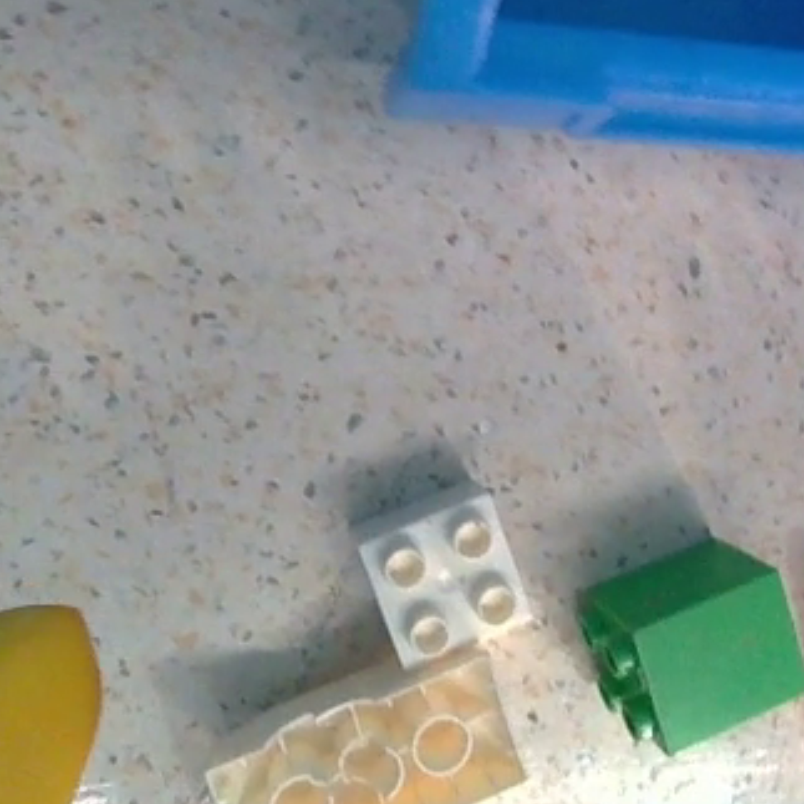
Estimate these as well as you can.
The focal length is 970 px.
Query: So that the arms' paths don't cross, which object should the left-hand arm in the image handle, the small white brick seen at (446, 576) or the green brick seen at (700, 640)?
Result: the small white brick
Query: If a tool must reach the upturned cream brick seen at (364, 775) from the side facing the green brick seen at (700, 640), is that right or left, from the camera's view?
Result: right
